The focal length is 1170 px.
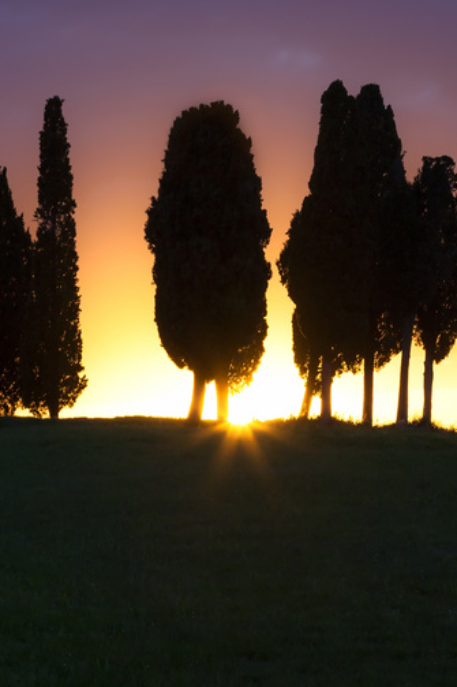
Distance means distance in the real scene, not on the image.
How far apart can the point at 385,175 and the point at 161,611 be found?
43.0 metres

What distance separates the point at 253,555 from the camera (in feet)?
66.6

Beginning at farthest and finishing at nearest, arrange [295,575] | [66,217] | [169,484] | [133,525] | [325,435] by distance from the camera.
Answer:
[66,217] → [325,435] → [169,484] → [133,525] → [295,575]

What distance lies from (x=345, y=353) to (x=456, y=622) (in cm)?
3861

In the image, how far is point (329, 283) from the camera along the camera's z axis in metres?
52.7

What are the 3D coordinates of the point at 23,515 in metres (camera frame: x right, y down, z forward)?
(-4.10, 3.41, 23.90)

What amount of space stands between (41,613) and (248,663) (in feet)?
10.3

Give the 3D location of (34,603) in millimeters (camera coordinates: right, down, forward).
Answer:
(-2572, 3415, 15974)

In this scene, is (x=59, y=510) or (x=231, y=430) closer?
(x=59, y=510)

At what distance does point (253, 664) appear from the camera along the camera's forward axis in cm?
1379

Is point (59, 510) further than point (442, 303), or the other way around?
point (442, 303)

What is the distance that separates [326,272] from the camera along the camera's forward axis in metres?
52.6

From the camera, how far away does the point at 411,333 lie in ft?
187

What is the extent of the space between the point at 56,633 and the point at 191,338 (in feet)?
120

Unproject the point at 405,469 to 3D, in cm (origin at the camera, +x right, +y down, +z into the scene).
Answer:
(462, 324, 3100)

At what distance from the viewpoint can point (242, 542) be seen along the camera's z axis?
70.0ft

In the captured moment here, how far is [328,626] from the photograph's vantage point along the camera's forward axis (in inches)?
609

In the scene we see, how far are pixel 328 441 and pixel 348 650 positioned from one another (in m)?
23.9

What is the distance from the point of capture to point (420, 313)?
2275 inches

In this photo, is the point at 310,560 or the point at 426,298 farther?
the point at 426,298

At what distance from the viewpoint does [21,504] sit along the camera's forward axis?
25.4 meters

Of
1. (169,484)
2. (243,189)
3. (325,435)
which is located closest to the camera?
(169,484)

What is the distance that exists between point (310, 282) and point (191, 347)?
21.1ft
